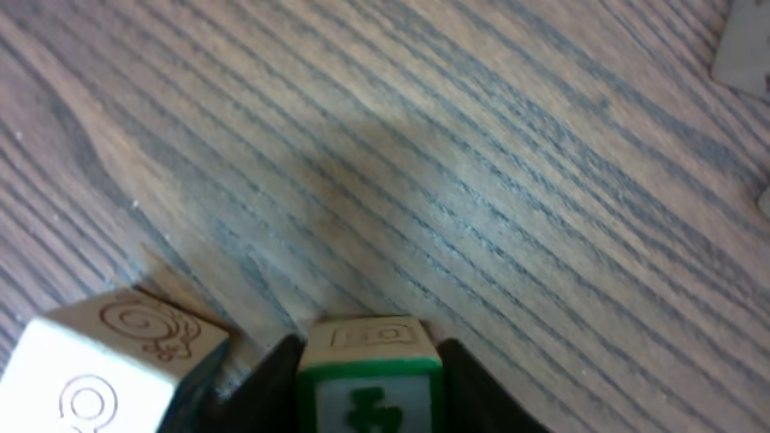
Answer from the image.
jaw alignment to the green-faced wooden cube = 0.3 centimetres to the left, 1.2 centimetres up
